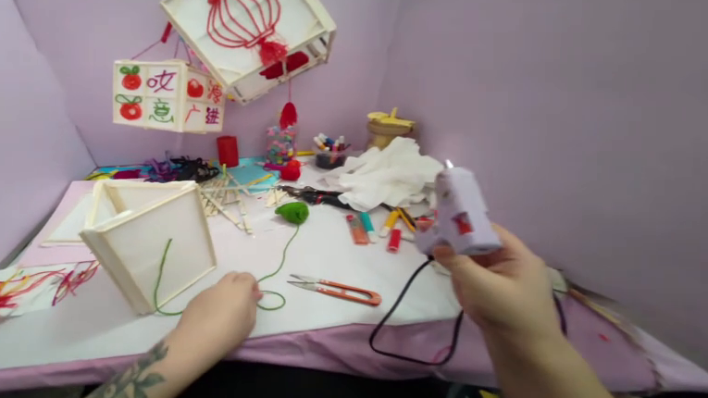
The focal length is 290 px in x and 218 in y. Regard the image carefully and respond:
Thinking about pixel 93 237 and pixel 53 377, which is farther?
pixel 53 377

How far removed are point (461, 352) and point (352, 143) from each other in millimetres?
579

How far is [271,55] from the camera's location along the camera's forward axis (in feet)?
1.329

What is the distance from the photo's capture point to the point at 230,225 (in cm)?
49.6

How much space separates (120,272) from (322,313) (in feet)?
0.813

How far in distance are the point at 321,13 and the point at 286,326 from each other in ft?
1.840

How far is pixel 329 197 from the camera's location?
1.996 feet

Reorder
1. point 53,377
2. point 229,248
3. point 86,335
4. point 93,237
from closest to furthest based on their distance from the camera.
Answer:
point 93,237 < point 53,377 < point 86,335 < point 229,248

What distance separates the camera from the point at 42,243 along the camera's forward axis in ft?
1.165

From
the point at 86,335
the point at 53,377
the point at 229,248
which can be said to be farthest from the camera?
the point at 229,248

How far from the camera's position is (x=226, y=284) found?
0.301 metres

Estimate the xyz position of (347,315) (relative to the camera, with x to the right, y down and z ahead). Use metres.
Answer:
(-0.012, 0.187, 0.381)

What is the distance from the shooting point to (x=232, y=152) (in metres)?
0.701

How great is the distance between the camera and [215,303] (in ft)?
0.898

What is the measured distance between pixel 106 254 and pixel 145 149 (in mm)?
593

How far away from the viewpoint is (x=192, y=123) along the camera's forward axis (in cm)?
47.6

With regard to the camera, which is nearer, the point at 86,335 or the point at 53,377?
the point at 53,377

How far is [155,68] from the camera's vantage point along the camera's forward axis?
0.406m

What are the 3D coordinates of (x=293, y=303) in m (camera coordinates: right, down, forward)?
(-0.078, 0.179, 0.381)

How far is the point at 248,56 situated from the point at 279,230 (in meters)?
0.381

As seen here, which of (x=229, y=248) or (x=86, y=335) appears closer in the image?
(x=86, y=335)

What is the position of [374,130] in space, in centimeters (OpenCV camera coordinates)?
(3.9, -19.9, 68.3)

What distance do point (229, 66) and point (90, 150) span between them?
21.93 inches
